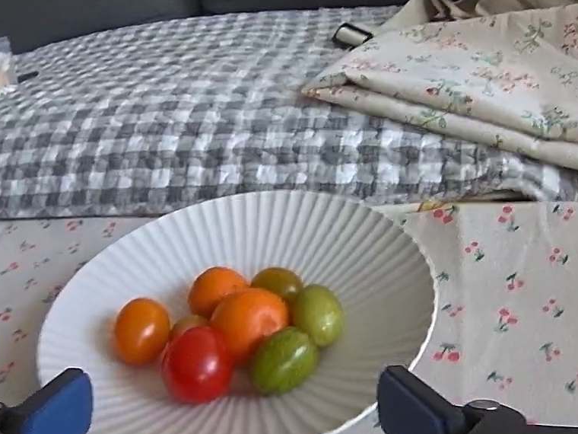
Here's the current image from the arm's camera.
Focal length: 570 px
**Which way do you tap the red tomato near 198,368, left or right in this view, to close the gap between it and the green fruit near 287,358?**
right

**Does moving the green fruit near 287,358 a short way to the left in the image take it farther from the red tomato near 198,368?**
no

